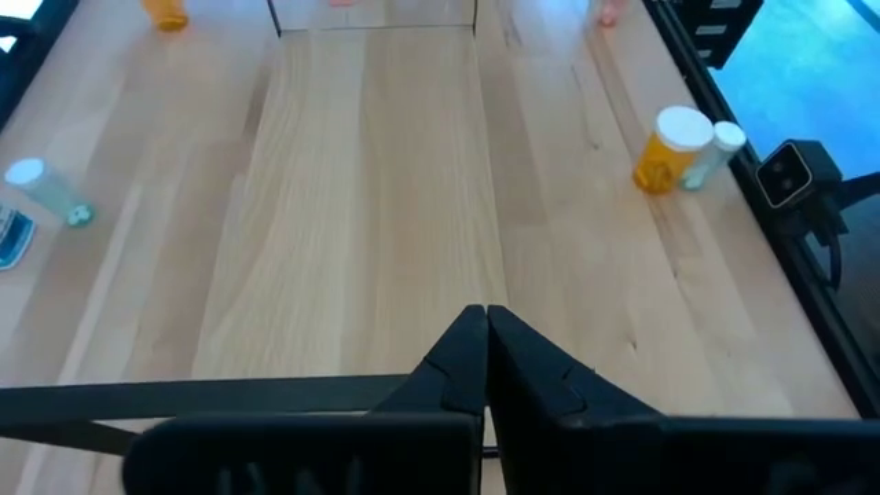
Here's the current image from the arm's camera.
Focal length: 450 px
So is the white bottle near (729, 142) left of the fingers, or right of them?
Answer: Confirmed: right.
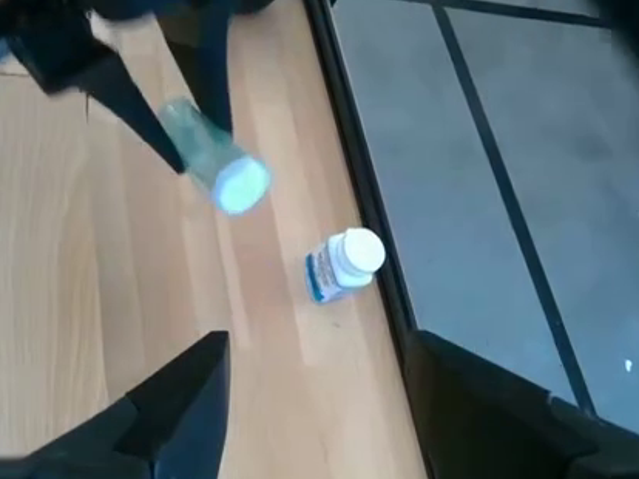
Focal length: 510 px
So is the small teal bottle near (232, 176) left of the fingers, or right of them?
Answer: Confirmed: left.
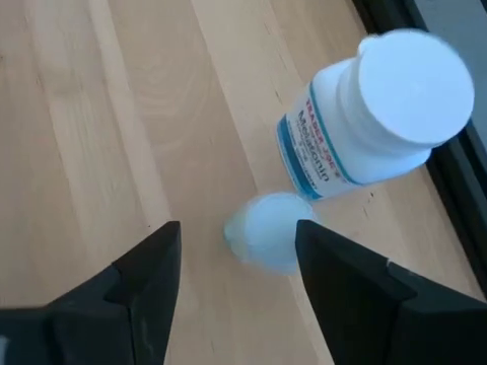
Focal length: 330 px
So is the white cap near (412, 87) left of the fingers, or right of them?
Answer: Confirmed: right.
